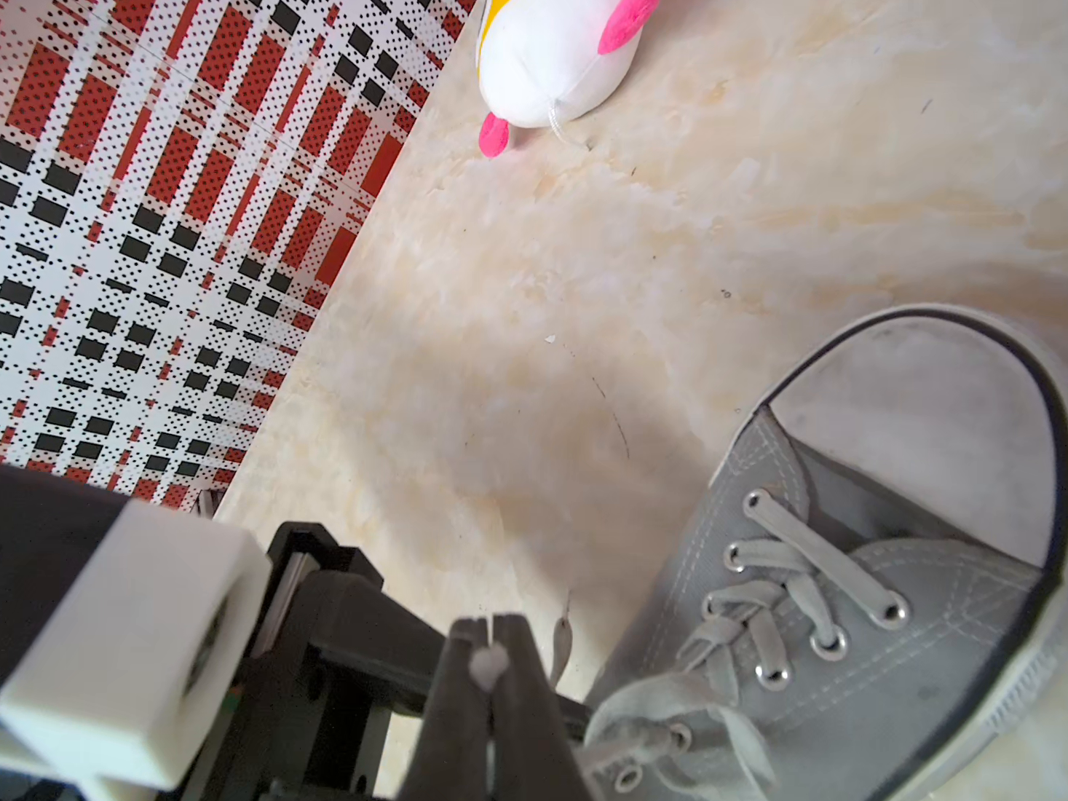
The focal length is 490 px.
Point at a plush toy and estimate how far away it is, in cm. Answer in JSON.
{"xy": [569, 4], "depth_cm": 26.3}
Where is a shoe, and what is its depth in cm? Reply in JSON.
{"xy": [851, 631], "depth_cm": 12.5}
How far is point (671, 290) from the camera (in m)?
0.245
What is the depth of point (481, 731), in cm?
7.0
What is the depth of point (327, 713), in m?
0.133
